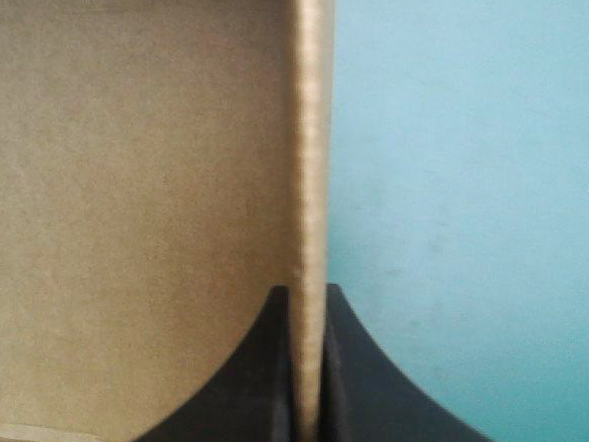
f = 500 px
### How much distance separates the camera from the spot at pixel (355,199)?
10.1 in.

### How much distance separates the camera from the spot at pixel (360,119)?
10.1 in.

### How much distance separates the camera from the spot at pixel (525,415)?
10.4 in.

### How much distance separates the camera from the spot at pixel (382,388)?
3.1 in.

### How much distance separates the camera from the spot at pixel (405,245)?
10.2 in.

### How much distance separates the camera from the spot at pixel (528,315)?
10.4 in.

